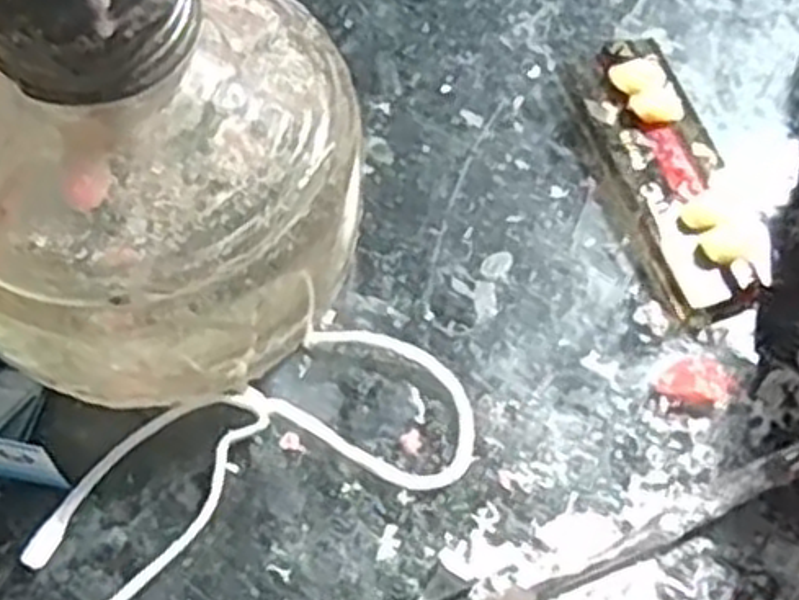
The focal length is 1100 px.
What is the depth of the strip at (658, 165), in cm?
22.0
